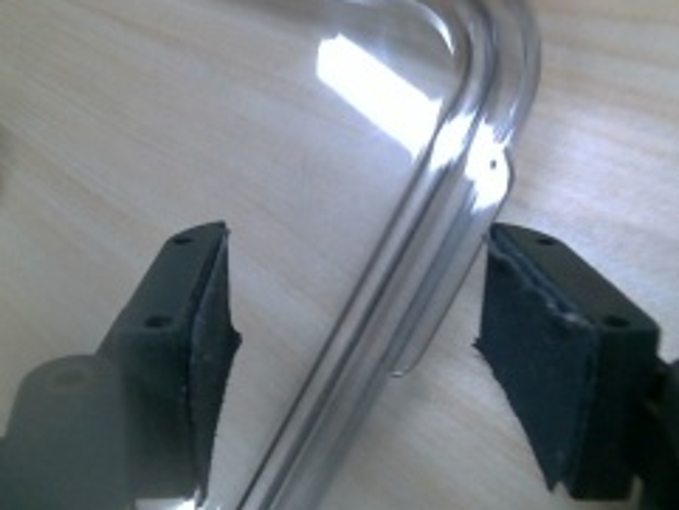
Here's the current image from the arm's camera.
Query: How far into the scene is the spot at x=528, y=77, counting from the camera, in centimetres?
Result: Roughly 12.2 centimetres
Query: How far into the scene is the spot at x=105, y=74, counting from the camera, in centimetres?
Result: Roughly 17.1 centimetres
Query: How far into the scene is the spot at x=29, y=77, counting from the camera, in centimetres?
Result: Roughly 18.4 centimetres
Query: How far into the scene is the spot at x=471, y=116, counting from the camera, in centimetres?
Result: Roughly 12.5 centimetres
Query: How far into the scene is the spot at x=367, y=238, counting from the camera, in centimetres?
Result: Roughly 12.7 centimetres
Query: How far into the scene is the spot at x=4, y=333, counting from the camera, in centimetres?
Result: Roughly 15.9 centimetres
